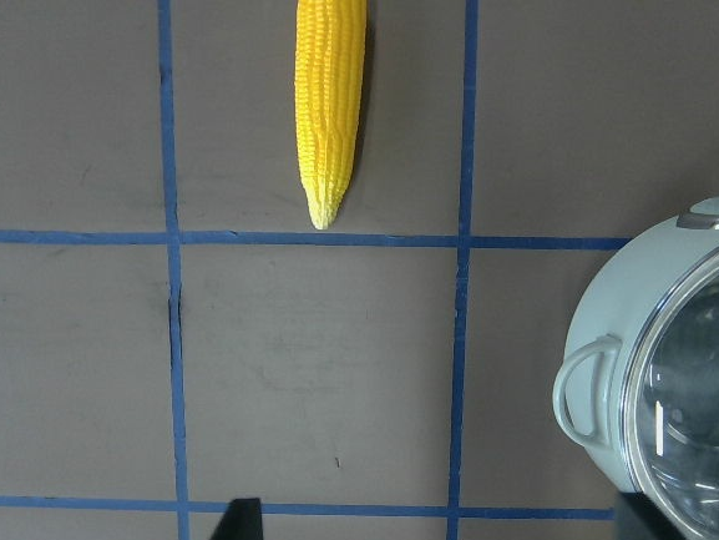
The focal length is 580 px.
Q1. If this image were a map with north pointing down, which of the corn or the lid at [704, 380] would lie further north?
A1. the lid

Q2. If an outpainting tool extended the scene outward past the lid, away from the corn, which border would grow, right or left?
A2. right

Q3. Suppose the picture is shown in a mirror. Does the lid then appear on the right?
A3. no

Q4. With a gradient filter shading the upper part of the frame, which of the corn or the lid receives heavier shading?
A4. the corn

